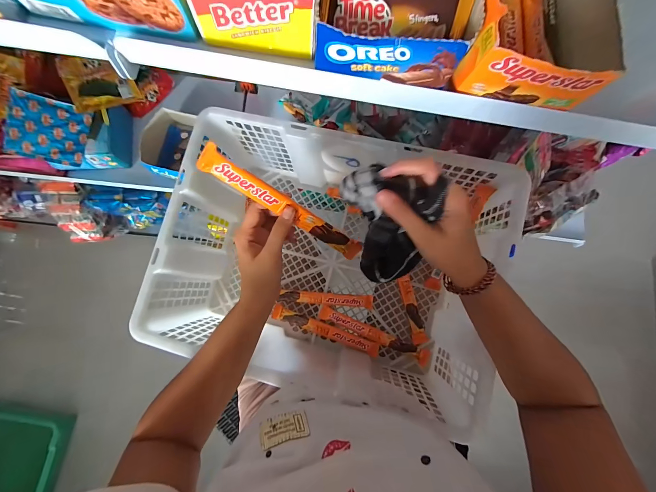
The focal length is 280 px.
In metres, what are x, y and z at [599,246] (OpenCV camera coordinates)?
(1.321, 0.005, 1.359)

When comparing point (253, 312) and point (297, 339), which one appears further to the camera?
point (297, 339)

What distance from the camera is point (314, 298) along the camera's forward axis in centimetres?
51.3

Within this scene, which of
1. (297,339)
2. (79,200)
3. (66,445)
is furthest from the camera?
(66,445)

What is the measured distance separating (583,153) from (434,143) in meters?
0.409

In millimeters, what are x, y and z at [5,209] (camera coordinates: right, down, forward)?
(-903, -101, 775)

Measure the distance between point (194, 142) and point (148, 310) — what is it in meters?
0.256

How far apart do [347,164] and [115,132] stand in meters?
0.498

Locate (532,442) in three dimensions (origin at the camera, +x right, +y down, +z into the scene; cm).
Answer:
(22.0, 21.1, 30.0)

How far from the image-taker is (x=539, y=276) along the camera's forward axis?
1680 mm

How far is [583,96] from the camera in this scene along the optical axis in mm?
231

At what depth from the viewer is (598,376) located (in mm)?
1530

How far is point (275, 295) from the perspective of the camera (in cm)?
31.8

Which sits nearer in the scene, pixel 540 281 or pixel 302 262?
pixel 302 262

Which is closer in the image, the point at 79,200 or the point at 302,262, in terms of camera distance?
the point at 302,262

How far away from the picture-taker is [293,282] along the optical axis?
1.747 feet

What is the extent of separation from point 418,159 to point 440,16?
0.109m

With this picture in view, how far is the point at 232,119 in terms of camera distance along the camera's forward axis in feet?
1.387

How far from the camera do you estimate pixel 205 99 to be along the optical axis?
66.6 centimetres

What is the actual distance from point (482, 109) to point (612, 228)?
1497 millimetres

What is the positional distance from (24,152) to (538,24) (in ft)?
2.631

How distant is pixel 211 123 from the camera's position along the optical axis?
421 millimetres

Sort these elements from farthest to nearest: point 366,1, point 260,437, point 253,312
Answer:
point 253,312 > point 260,437 > point 366,1
